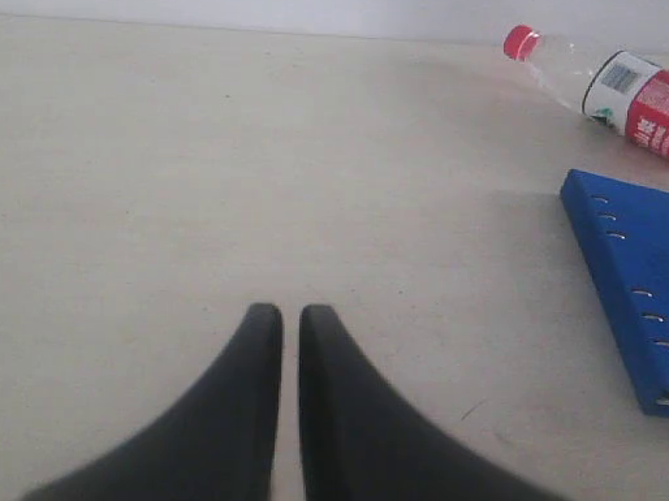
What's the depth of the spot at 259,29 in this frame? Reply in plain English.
In this image, the depth of the spot at 259,29 is roughly 64.8 centimeters.
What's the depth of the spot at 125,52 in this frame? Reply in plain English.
In this image, the depth of the spot at 125,52 is roughly 58.7 centimeters.
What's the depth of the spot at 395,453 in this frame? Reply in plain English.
In this image, the depth of the spot at 395,453 is roughly 6.7 centimeters.
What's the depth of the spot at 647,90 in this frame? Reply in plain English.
In this image, the depth of the spot at 647,90 is roughly 53.9 centimeters.
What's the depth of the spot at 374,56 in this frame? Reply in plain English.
In this image, the depth of the spot at 374,56 is roughly 65.9 centimeters.
